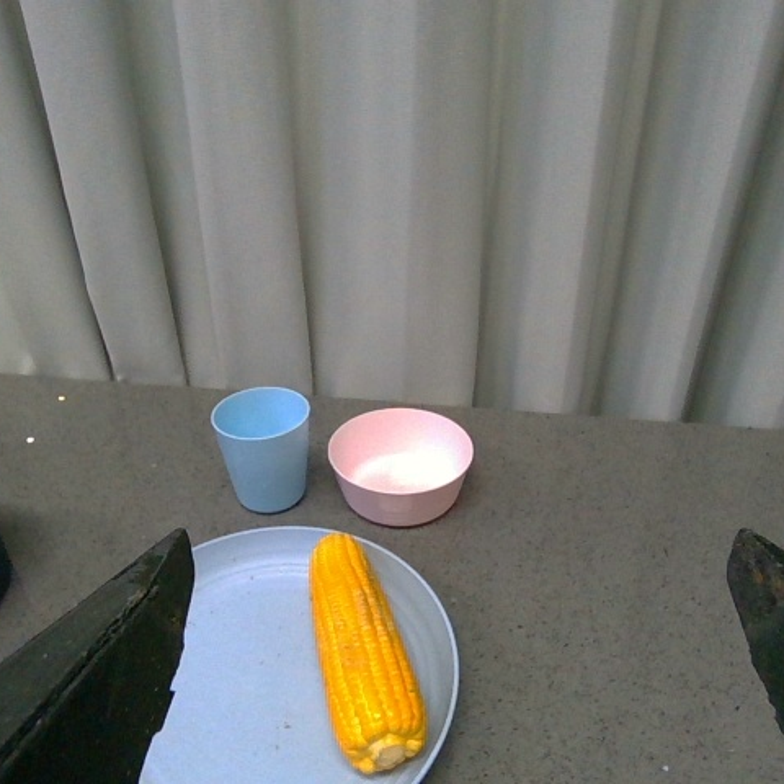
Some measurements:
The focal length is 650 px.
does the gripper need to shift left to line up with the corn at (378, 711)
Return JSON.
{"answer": true}
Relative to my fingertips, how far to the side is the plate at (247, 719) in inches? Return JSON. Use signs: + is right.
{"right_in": -3.7}
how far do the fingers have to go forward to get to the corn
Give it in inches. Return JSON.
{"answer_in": 5.1}
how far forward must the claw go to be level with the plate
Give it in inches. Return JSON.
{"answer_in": 6.1}
